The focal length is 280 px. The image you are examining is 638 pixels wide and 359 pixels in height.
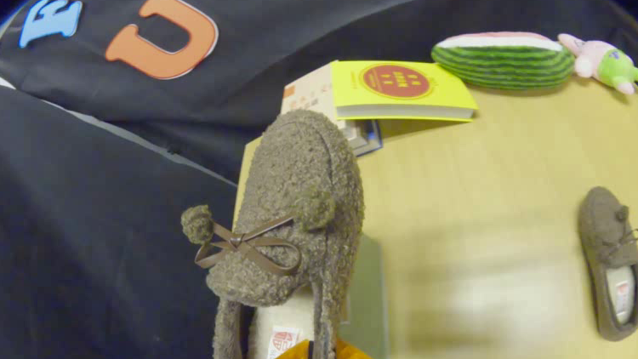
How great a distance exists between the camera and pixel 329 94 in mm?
570

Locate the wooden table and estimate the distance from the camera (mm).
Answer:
(488, 201), 387 mm

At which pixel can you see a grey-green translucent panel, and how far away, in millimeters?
(366, 298), 346 millimeters

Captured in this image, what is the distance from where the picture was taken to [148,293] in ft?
2.641

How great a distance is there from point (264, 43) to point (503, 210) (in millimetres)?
707

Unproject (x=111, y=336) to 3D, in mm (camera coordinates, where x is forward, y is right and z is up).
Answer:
(628, -753, -578)

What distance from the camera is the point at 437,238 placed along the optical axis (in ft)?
1.333

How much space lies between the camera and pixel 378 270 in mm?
414

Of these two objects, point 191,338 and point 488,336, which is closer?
point 488,336

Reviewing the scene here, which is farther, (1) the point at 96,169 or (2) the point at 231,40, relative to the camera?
(1) the point at 96,169

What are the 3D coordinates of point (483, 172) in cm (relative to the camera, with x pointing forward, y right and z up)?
(41.8, 27.7, 2.8)

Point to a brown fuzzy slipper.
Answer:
[286,234]

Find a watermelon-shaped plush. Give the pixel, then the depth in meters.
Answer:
[504,60], 0.368 meters

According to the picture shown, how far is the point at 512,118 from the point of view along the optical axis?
0.433 m

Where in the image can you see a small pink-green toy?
(603, 62)

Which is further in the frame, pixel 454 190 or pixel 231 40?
pixel 231 40

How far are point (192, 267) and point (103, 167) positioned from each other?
57.6 cm

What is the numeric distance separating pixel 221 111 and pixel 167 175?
369mm

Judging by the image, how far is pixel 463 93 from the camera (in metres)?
0.473

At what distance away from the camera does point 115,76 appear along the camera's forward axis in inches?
27.03

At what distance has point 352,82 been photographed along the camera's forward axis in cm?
50.1

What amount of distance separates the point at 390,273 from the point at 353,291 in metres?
0.125
